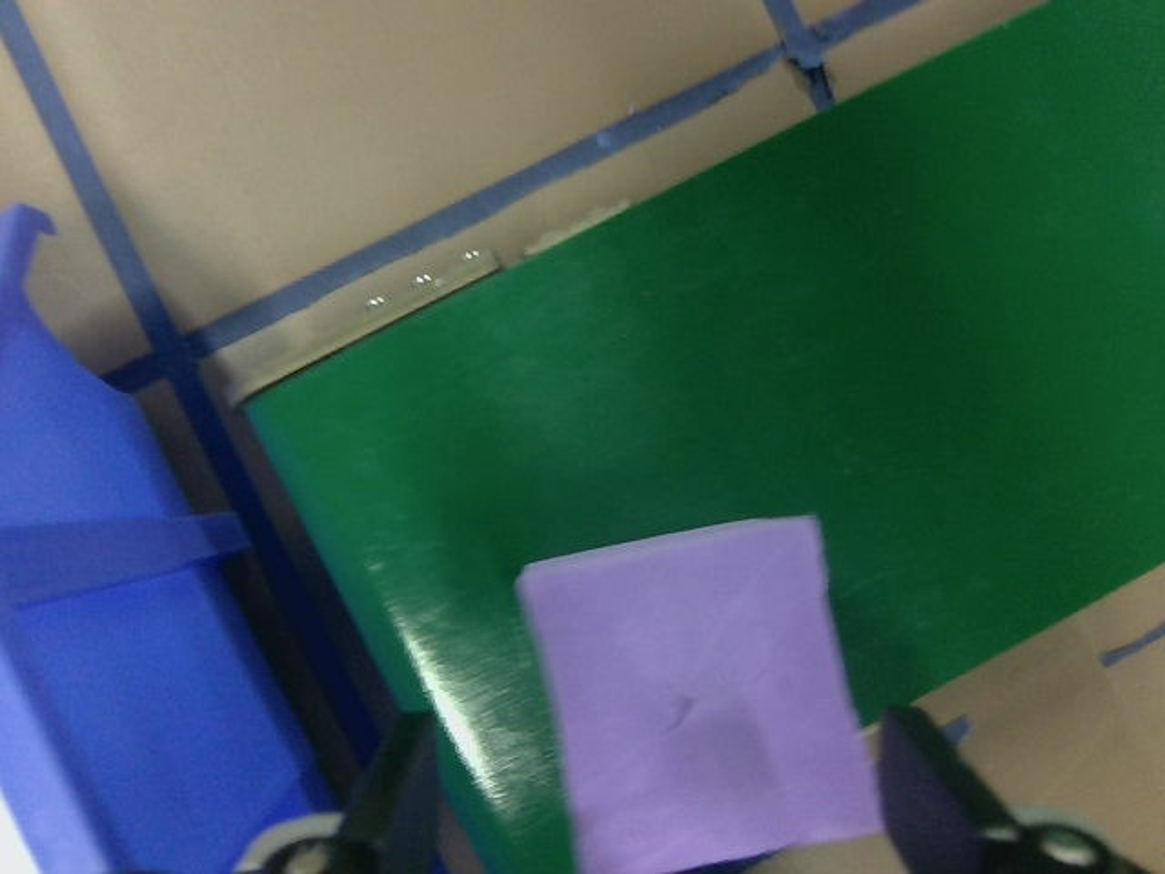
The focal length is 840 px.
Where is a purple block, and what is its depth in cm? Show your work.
Pixel: (703, 703)
Endpoints: (558, 729), (843, 668)
Size in the image = sqrt((843 - 558)**2 + (729 - 668)**2) = 291 px
Physical size ~ 7.5 cm
Depth = focal length * physical size / size in the image = 840 * 7.5 / 291 = 21.6 cm
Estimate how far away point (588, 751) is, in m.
0.215
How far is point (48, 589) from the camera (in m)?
0.173
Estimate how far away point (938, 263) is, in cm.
22.2
